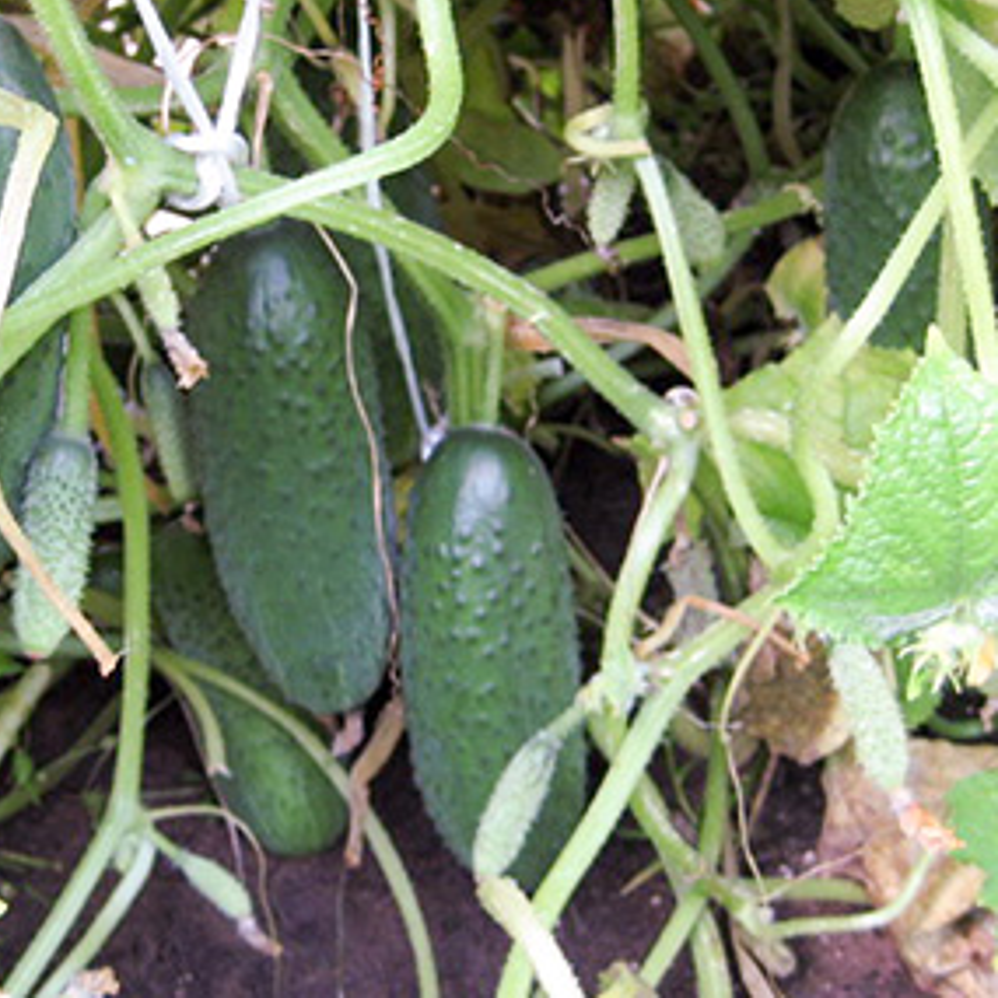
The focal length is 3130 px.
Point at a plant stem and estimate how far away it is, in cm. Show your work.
Location: (131, 586)
Endpoints: (99, 358), (138, 810)
Size in pixels = √((138 - 99)² + (810 - 358)²) = 454 px
True size ≈ 9.2 cm
Depth = focal length · true size / size in pixels = 3130 · 9.2 / 454 = 63.4 cm
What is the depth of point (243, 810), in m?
0.694
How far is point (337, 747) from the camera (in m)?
0.681
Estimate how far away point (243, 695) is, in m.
0.683
